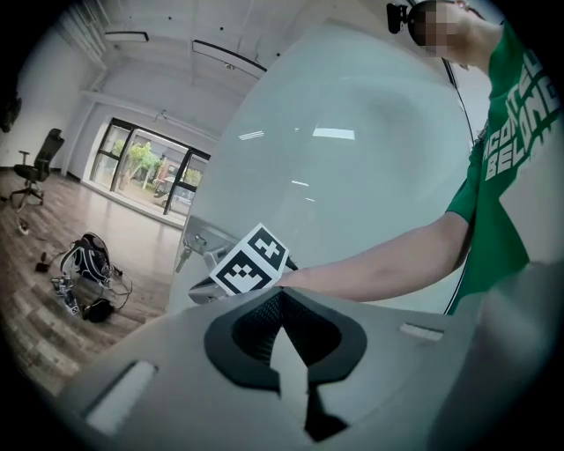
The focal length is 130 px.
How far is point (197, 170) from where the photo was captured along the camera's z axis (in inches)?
107.53

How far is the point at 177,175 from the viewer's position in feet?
8.210

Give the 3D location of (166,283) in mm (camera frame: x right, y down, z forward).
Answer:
(-1262, 662, 1092)

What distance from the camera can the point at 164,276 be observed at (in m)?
1.159

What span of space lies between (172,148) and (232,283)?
3805 millimetres

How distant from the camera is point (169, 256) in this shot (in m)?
1.522

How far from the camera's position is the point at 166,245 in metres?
1.721

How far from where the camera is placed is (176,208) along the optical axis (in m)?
2.685

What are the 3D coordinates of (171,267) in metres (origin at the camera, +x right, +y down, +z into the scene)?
(-1.422, 0.578, 1.362)

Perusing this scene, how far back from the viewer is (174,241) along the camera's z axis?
1.928 meters

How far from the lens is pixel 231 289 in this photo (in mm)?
141

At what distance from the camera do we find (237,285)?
0.143m

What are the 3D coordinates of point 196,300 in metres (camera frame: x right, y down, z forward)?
(-0.148, 0.135, 0.185)
